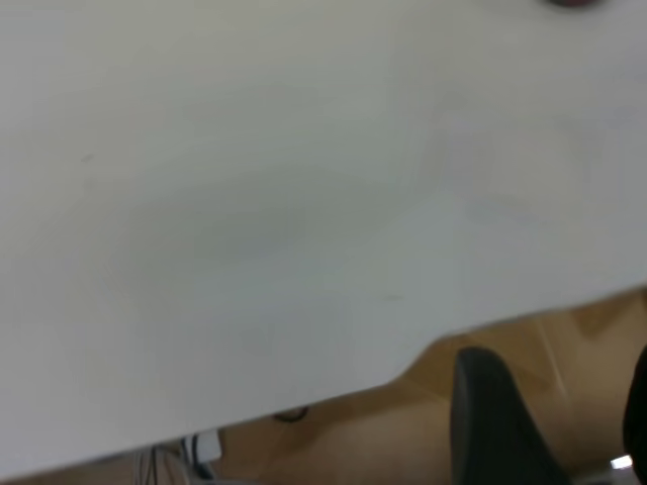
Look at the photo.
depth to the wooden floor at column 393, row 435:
114.3 centimeters.
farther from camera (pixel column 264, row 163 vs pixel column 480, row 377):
Pixel column 264, row 163.
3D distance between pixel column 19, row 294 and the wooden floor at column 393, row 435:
82.1 centimeters.
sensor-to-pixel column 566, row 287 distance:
46.8 centimeters.
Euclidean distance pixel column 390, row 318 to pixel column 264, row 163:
16.2 centimeters.
